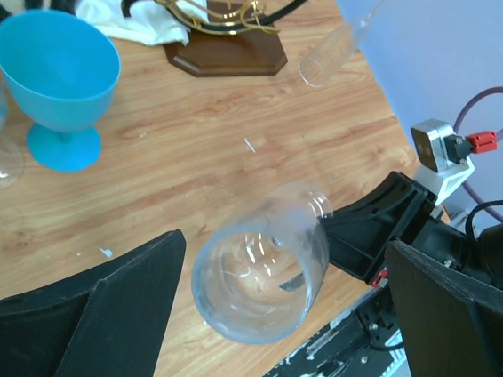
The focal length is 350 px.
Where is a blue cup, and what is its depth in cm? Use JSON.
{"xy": [59, 64], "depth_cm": 32.1}
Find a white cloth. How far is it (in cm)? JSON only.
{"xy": [150, 27], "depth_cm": 48.6}
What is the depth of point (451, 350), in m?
0.090
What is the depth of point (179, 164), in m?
0.471
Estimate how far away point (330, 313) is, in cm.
52.3
